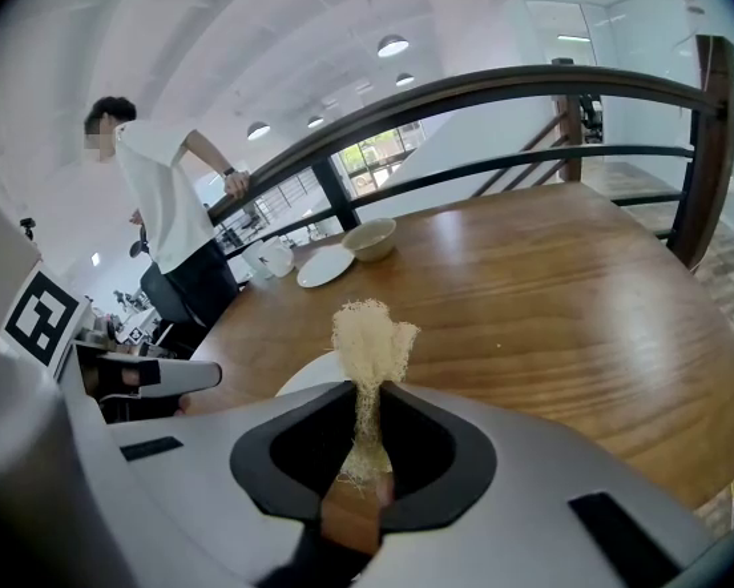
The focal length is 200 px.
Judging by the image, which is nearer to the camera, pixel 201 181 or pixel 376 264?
pixel 376 264

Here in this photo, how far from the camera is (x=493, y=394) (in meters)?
0.158

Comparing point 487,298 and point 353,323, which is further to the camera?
point 487,298

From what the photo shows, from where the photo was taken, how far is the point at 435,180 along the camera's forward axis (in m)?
0.477

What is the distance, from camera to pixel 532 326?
18.0cm

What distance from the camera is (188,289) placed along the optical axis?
0.674 meters

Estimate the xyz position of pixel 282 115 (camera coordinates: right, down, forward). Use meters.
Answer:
(-1.735, -3.548, 3.016)

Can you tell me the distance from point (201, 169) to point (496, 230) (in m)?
4.377

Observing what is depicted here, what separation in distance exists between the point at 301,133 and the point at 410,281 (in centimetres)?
487.8

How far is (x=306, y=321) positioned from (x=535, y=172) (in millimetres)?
2128

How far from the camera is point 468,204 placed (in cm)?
40.6

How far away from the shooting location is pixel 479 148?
1.266 m

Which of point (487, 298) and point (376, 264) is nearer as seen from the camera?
point (487, 298)

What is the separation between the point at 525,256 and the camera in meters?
0.242

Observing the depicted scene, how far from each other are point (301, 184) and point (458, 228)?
14.543ft

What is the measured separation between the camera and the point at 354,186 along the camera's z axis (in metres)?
4.176

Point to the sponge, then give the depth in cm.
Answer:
[371, 338], 10.5 cm

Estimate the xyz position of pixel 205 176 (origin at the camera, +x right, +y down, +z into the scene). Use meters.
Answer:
(-2.905, -2.039, 2.699)
